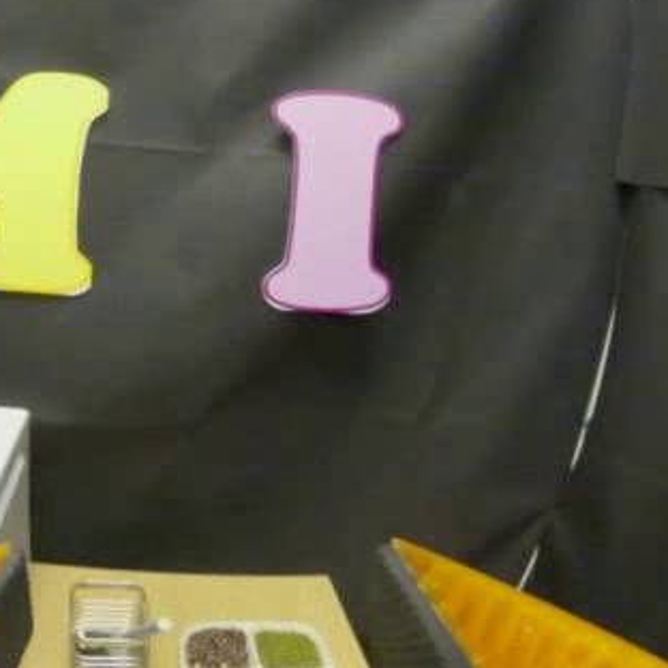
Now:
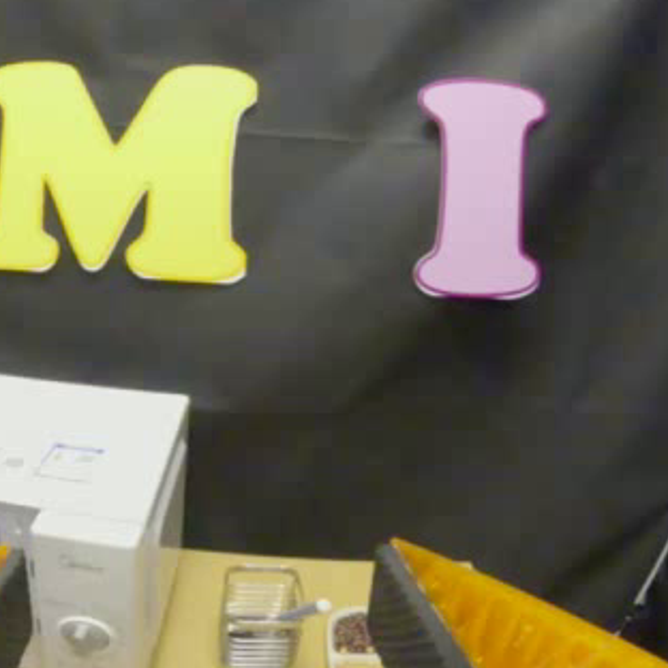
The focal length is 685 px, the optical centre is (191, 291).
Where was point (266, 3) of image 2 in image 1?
[125, 10]
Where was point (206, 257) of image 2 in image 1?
[51, 268]
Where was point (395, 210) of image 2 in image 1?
[244, 223]
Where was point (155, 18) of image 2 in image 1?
[11, 22]
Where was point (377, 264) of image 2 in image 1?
[225, 277]
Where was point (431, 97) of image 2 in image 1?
[284, 109]
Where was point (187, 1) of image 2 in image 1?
[45, 6]
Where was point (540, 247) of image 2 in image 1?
[393, 261]
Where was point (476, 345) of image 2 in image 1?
[327, 360]
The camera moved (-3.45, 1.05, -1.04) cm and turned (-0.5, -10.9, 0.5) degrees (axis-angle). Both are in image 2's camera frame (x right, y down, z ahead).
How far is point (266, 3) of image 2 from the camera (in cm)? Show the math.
Same point in image 1: (125, 10)
Lens distortion: too large to triangulate
Depth by eye ≈ 84.2 cm
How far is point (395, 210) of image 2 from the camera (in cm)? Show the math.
Same point in image 1: (244, 223)
Lens distortion: too large to triangulate
Depth by eye ≈ 84.7 cm
